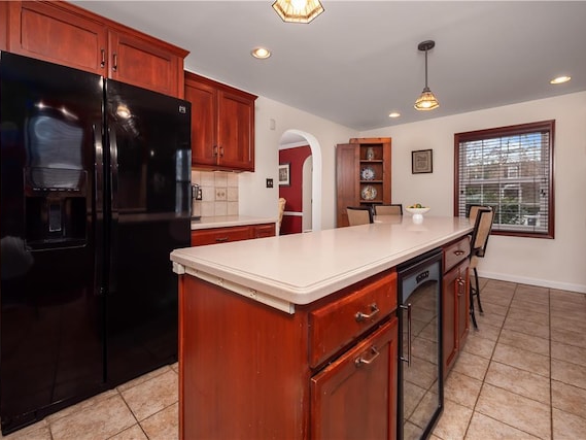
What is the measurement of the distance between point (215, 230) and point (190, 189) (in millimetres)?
425

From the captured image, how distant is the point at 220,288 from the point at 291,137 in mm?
5858

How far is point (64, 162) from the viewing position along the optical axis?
152 cm

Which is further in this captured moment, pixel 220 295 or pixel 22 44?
pixel 22 44

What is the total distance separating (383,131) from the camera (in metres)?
4.95

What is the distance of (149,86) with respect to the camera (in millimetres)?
2108

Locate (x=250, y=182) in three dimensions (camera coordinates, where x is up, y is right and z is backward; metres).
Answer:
(0.45, -0.51, -3.47)

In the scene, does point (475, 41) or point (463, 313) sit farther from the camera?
point (475, 41)

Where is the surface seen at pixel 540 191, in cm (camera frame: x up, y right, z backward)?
(37, 320, -362)

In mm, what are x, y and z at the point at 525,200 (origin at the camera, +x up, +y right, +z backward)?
(261, 3113, -3746)

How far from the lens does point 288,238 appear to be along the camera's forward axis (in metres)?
1.44

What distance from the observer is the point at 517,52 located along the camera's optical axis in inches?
95.6

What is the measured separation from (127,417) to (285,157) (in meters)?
6.45

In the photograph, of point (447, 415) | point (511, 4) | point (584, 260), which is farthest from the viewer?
point (584, 260)

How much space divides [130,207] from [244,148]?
1.48m

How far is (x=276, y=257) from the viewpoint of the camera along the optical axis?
972 mm

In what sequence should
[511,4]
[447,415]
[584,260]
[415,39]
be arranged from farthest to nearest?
[584,260]
[415,39]
[511,4]
[447,415]

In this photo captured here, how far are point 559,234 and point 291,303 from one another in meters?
4.39

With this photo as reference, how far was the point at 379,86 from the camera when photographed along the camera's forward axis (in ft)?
10.5

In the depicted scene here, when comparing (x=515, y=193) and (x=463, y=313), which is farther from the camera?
(x=515, y=193)

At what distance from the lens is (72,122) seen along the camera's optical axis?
5.06 ft

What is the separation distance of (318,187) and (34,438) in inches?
156

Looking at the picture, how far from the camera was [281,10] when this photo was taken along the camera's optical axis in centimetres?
129
